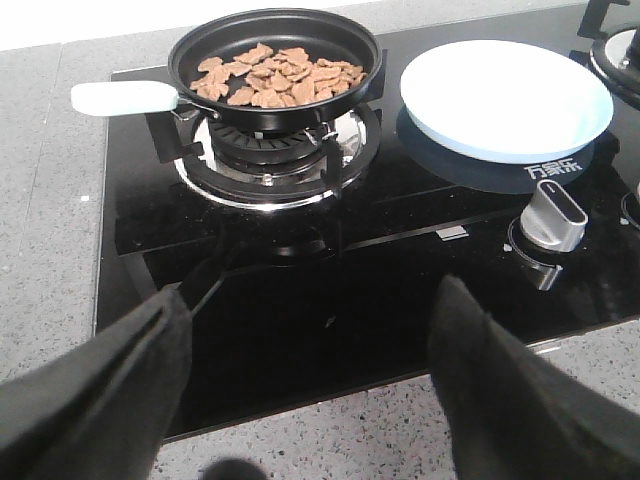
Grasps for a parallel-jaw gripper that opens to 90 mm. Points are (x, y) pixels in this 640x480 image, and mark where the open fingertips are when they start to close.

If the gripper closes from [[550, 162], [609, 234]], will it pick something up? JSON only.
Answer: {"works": false, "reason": "misses"}

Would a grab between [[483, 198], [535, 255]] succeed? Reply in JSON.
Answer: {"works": false, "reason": "slips"}

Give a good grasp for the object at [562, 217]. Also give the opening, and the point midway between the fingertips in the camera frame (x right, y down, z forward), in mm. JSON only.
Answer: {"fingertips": [[511, 194], [578, 276]], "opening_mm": 81, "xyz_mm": [156, 10, 348]}

